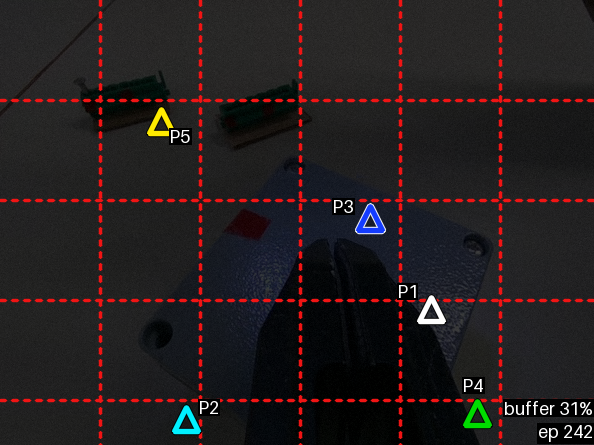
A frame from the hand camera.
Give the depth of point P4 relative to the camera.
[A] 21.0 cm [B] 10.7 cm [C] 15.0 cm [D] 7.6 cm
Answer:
B
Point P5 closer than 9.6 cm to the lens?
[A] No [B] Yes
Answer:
A
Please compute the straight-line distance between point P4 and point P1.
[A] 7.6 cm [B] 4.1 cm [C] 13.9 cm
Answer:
B
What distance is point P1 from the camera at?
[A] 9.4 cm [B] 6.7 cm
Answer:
A
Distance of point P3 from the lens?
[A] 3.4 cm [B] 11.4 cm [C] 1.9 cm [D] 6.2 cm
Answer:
B
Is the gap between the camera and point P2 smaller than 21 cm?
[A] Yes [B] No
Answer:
A
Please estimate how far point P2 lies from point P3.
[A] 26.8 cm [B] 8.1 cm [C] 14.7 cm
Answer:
B
